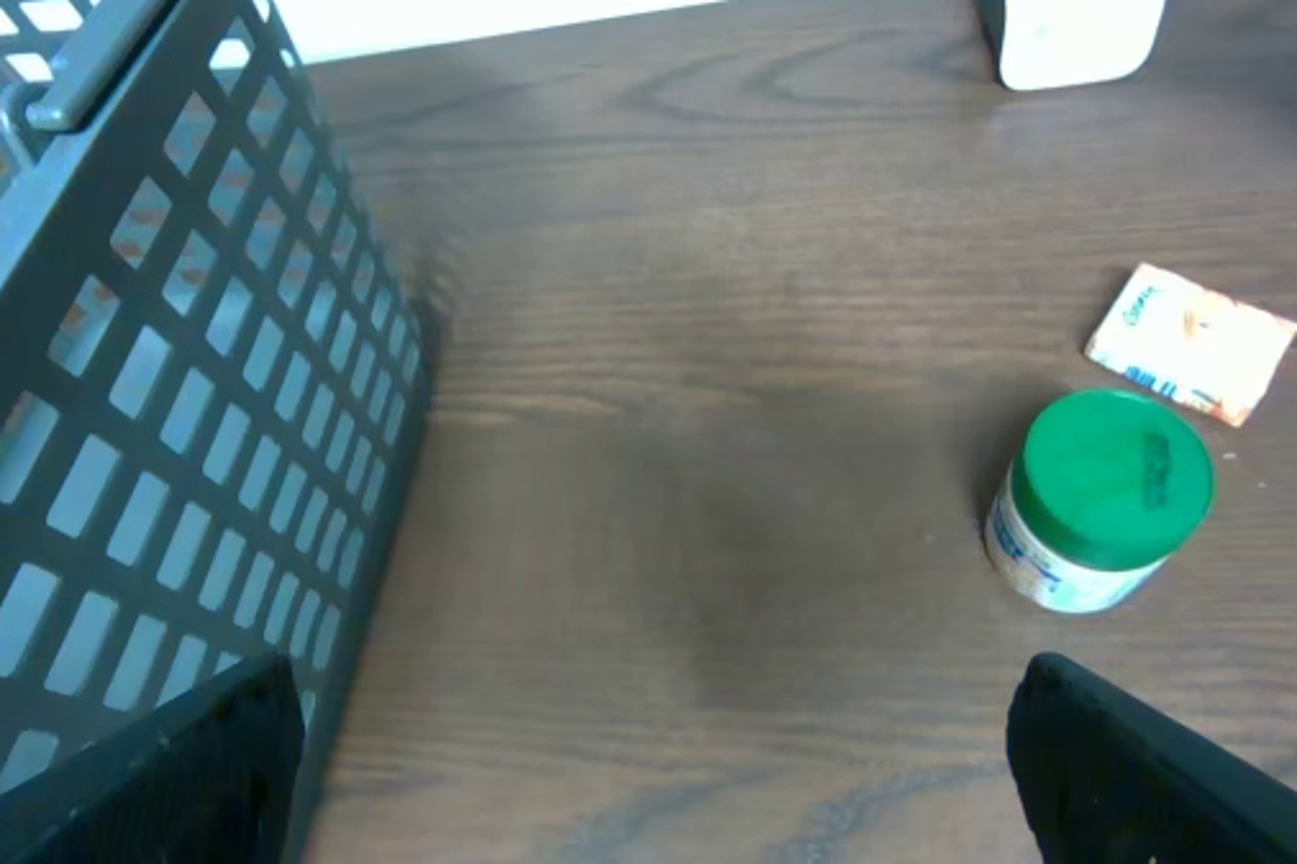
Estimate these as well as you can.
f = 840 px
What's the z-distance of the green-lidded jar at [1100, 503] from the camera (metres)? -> 0.296 m from the camera.
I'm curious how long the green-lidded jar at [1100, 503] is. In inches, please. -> I'd guess 3.8 in.
